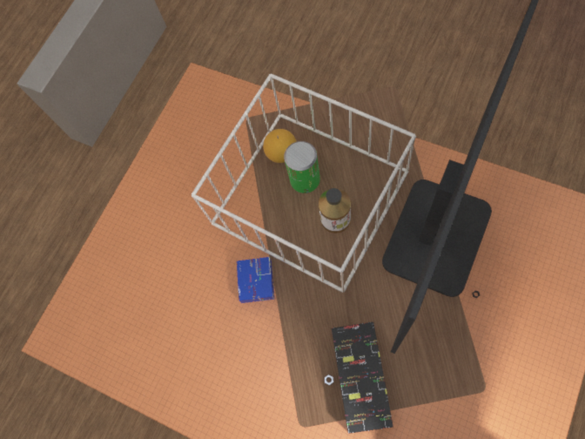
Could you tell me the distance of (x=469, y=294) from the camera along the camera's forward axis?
107.4cm

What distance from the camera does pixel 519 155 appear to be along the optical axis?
2121 mm

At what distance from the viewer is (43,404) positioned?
6.484 feet

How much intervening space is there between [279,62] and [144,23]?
23.88 inches

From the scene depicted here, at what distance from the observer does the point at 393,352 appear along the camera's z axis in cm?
92.6

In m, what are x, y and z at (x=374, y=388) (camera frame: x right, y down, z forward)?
(0.146, 0.300, 0.964)

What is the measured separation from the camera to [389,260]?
1105 millimetres

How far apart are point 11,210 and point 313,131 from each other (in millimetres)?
1610

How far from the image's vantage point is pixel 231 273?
44.92 inches

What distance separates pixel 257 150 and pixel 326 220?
257 millimetres

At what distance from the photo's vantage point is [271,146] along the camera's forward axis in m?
1.164

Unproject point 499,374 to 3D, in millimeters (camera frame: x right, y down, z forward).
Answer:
(388, 289, 1018)

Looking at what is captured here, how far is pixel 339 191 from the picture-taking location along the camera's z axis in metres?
1.038

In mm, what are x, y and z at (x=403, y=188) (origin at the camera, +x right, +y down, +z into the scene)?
(238, -66, 1166)

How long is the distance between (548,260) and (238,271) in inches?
24.40

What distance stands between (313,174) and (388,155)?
169 mm

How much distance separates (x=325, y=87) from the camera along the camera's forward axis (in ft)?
7.614

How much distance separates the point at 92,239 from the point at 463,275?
79.3 cm
